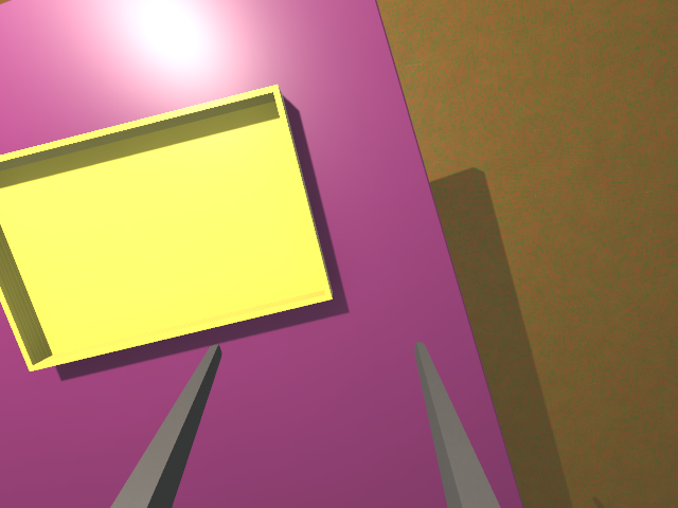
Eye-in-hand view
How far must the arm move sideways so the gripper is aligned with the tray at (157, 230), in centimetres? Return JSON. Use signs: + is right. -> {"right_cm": -16.2}
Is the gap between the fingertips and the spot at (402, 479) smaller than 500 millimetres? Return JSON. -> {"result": true}
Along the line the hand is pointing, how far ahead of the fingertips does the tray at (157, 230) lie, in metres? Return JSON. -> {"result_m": 0.184}
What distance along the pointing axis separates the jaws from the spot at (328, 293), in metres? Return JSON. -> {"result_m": 0.142}
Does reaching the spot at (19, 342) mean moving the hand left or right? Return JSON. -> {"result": "left"}
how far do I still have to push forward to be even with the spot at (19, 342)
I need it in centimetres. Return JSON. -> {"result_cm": 12.0}
